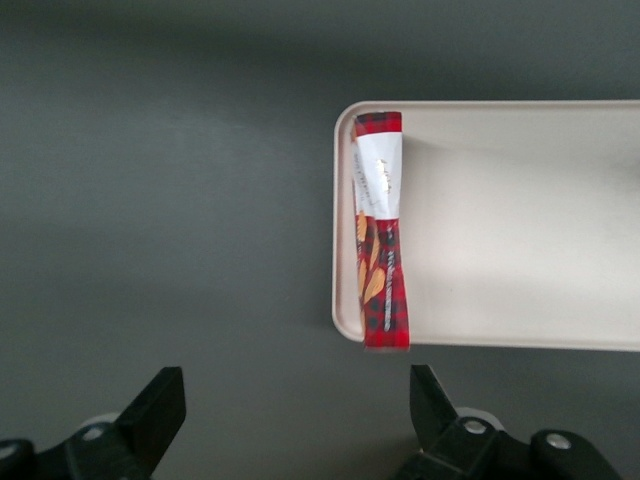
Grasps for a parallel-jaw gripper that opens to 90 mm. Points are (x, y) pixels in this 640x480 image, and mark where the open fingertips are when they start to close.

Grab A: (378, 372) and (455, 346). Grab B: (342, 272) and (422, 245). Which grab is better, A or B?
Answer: B

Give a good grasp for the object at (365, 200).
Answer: [[356, 233], [409, 231]]

